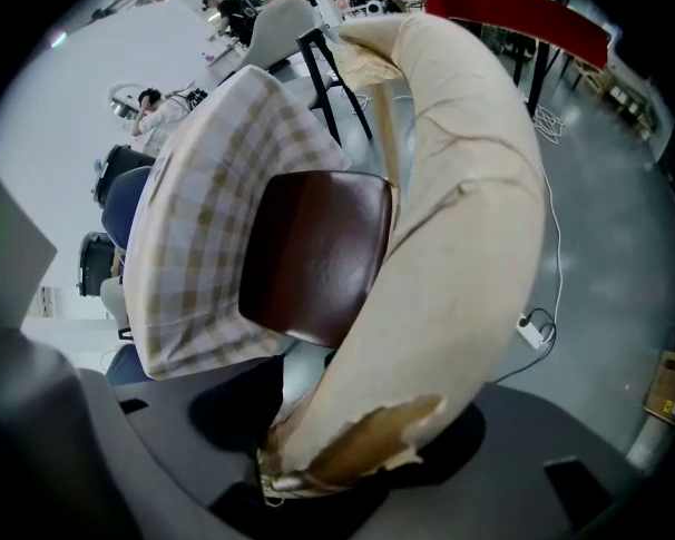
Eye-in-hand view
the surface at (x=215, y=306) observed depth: 27.6 centimeters
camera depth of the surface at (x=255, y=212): 32.7 centimeters
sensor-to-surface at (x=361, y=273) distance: 29.9 centimeters
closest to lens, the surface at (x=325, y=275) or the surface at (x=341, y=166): the surface at (x=325, y=275)
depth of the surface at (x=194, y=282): 22.8 centimeters
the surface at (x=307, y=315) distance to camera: 30.7 centimeters
